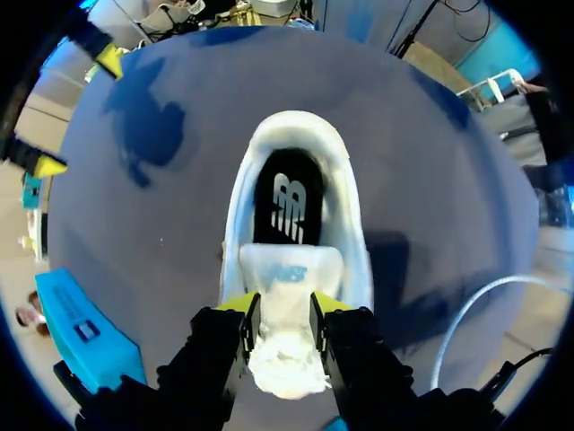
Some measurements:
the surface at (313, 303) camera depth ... 10.0 centimeters
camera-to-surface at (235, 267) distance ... 11.7 centimeters
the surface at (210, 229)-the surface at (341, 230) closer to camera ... the surface at (341, 230)
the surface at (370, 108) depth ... 19.6 centimeters
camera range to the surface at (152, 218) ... 21.3 centimeters
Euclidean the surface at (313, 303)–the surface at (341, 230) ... 5.1 centimeters
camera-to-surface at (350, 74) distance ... 19.6 centimeters
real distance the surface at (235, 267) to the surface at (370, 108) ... 23.9 centimeters
